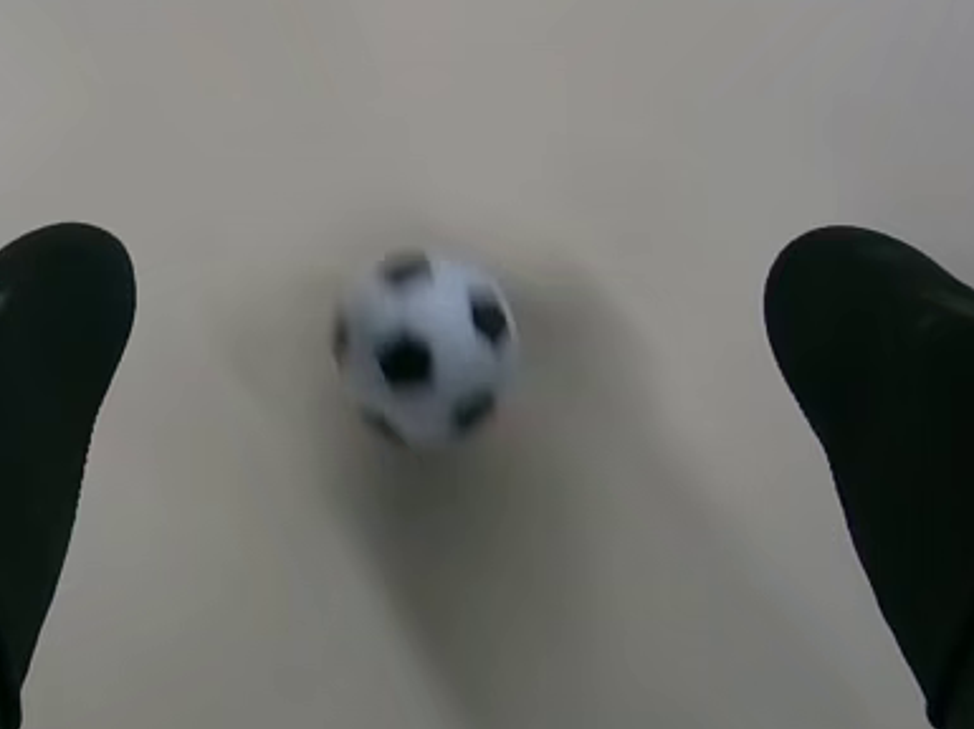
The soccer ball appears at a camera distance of 12.0cm.
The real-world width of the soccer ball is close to 2.2cm.
